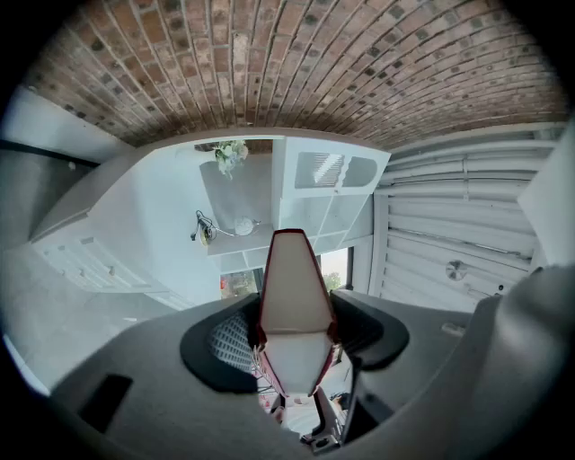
More than 2 inches between the camera and the spot at (295,300)? Answer yes or no.
Yes.
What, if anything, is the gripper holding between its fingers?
It seems to be holding a long, pale tapered object with dark red edges.
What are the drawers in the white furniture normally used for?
They are normally used for storing things.
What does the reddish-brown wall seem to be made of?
Bricks and mortar
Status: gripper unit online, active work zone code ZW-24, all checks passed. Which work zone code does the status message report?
ZW-24
